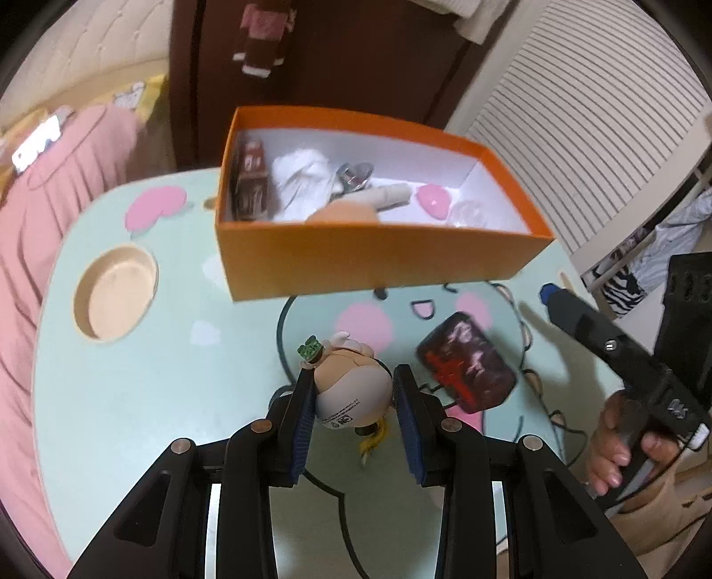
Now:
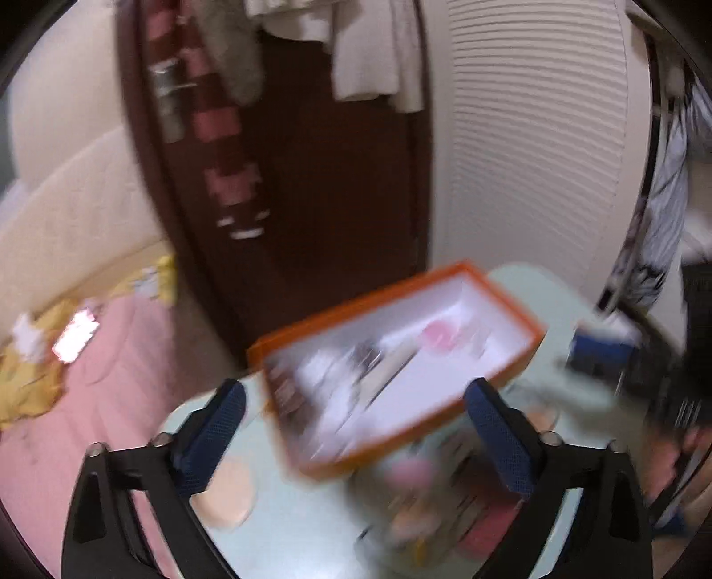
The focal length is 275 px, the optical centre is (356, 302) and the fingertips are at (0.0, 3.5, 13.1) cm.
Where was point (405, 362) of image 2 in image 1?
[389, 206]
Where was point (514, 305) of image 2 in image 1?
[522, 201]
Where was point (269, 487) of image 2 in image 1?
[172, 295]
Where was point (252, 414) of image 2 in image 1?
[188, 205]
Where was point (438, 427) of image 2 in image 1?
[409, 273]
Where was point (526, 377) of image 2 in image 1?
[510, 284]
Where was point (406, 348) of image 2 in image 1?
[395, 190]
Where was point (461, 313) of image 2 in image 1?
[459, 195]
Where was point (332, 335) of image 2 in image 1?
[321, 140]
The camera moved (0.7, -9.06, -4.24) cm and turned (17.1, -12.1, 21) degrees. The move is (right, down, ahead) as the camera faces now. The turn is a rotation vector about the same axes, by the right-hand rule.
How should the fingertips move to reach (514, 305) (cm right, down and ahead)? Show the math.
Same point in image 1: (522, 201)
Lens distortion: too large to triangulate
Depth ≈ 24.0 cm
Right of the camera ≈ 15.6 cm
Down from the camera ≈ 0.3 cm
From the fingertips = (right, down, depth) - fingertips = (15.6, 0.3, 24.0) - (0.0, 3.5, 13.1) = (15.6, -3.2, 10.9) cm
Would closing now pinch that exact spot? no
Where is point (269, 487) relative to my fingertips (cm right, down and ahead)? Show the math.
Same point in image 1: (172, 295)
Lens distortion: too large to triangulate
Depth ≈ 19.4 cm
Right of the camera ≈ -7.7 cm
Down from the camera ≈ 16.4 cm
From the fingertips = (right, down, depth) - fingertips = (-7.7, 16.4, 19.4) - (0.0, 3.5, 13.1) = (-7.7, 12.9, 6.3) cm
Would closing now pinch that exact spot? no
